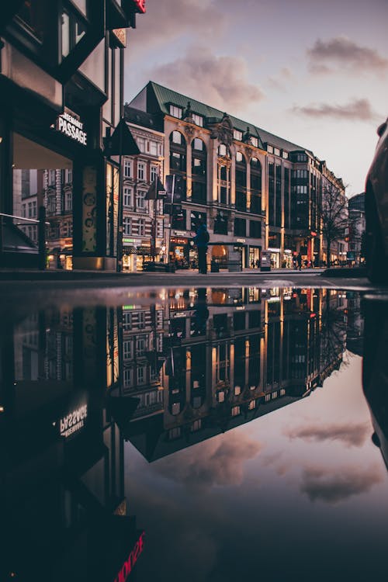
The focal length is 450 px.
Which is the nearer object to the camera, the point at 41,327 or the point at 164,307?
the point at 41,327

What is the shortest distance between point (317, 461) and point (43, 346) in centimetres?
167

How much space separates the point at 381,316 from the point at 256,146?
63702mm

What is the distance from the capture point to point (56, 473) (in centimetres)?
77

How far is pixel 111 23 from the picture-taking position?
18.3 meters

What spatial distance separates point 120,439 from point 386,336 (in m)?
1.88

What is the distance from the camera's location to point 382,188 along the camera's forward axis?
598cm

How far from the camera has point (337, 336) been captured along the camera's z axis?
256 centimetres

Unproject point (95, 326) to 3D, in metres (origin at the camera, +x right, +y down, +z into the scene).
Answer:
(-0.63, 0.23, 2.87)

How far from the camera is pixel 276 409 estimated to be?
1182mm

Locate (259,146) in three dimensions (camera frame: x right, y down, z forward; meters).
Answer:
(9.42, -20.79, 64.56)

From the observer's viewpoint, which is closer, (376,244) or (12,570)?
(12,570)

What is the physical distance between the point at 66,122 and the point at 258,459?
59.4ft

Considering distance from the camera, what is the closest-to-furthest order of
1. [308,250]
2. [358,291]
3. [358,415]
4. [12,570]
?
[12,570] < [358,415] < [358,291] < [308,250]

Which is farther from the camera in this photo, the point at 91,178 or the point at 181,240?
the point at 181,240

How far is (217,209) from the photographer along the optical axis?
178ft

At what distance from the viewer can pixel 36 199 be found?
168 ft

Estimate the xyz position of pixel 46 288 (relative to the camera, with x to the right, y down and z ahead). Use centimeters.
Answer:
(-238, -4, 728)

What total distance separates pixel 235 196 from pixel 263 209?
24.5ft

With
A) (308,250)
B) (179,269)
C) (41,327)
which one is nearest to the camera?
(41,327)

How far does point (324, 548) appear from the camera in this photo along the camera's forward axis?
0.57m

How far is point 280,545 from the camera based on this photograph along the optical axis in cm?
58

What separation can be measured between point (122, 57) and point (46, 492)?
2437 cm
